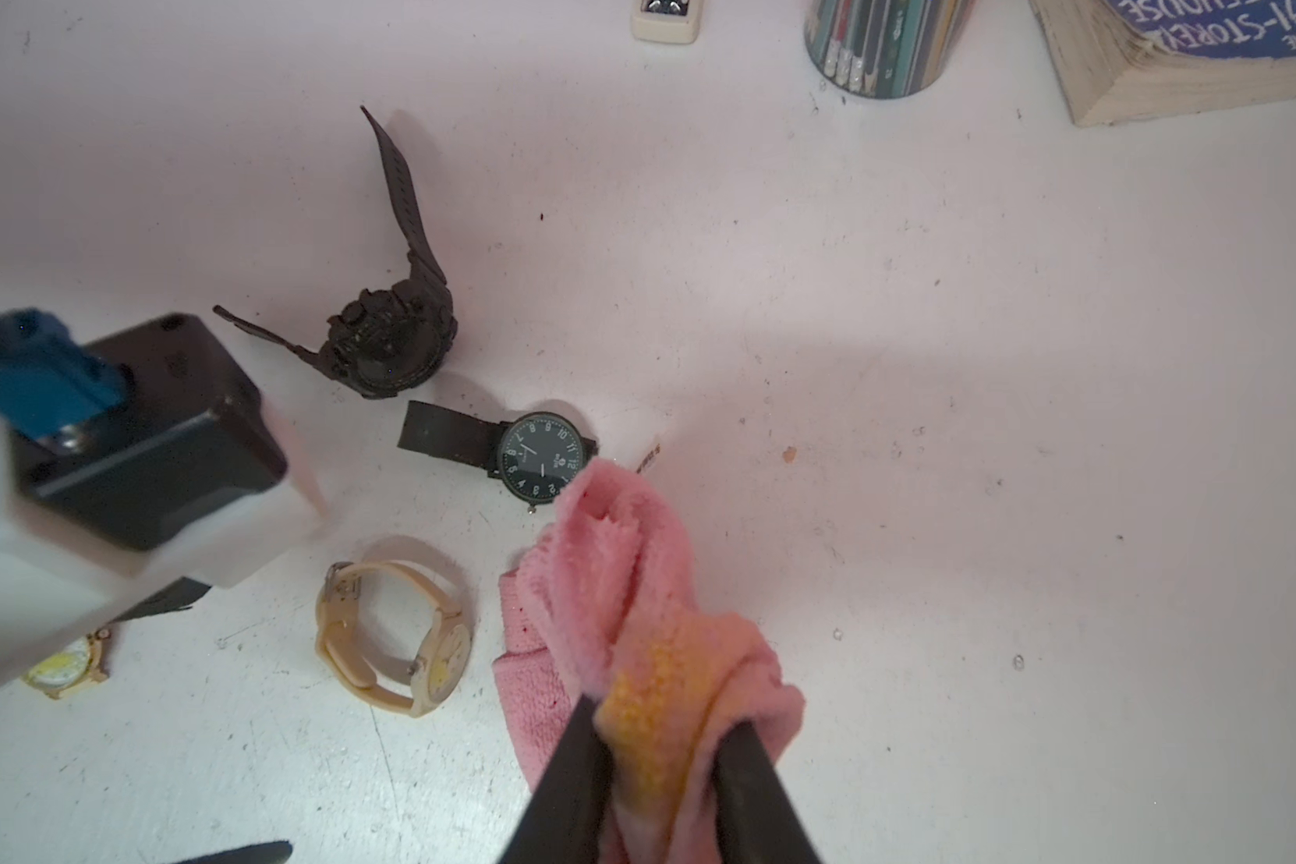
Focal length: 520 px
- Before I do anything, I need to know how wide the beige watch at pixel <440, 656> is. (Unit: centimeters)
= 6.8
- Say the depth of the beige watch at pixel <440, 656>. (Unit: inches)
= 8.4
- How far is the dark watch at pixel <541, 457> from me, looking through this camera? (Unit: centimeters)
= 24.2
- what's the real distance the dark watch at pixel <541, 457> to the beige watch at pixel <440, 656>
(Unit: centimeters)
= 8.6
